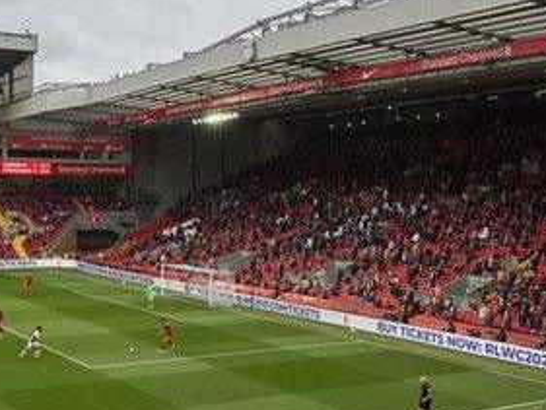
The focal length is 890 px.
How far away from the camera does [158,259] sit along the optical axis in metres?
60.5

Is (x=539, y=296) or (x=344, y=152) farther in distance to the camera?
(x=344, y=152)

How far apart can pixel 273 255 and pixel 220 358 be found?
22.5m

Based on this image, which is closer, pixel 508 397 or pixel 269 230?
pixel 508 397

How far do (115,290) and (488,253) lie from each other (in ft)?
69.1

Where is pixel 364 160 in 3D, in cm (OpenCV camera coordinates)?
(612, -302, 6077)

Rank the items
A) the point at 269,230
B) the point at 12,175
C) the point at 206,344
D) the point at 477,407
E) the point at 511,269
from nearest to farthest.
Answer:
the point at 477,407 < the point at 206,344 < the point at 511,269 < the point at 269,230 < the point at 12,175

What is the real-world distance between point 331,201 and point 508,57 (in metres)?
22.5

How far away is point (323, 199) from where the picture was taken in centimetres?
5801

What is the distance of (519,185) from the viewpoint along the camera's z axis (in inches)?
1873

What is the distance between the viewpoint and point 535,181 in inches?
1849

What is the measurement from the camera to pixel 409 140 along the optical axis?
197 feet

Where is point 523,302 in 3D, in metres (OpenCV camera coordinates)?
(9.69, 3.78, 35.47)

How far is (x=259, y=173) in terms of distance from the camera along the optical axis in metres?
69.4

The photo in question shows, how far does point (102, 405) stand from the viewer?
23.8 m

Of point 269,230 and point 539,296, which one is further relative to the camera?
point 269,230

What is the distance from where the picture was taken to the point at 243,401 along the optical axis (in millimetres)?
24850

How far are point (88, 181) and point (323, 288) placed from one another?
36.4m

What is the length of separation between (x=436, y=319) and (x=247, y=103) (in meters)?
19.2

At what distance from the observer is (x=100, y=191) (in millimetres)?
76535

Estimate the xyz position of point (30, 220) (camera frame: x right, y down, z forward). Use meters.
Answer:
(-19.41, 1.25, 69.80)

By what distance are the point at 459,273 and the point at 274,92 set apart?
1417cm

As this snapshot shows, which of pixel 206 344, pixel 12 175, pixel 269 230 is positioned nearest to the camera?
pixel 206 344
